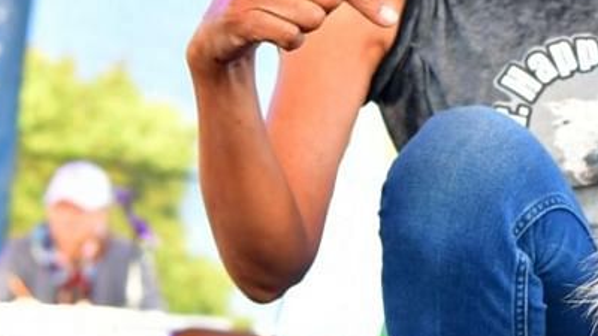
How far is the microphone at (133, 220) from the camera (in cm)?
771.1
